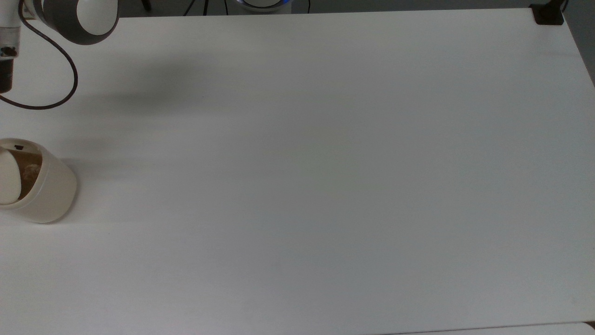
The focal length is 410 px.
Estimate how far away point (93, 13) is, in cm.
58.5
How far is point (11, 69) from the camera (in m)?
0.63
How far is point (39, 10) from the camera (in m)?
0.59
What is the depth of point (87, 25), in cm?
58.8
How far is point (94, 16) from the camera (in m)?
0.59
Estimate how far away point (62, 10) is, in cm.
56.8
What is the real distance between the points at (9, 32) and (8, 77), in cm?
7.1
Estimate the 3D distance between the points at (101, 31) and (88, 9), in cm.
3.8
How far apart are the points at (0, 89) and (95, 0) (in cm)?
20.1
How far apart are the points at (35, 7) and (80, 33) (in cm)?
7.7
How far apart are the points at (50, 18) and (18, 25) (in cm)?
6.3
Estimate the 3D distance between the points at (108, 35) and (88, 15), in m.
0.05
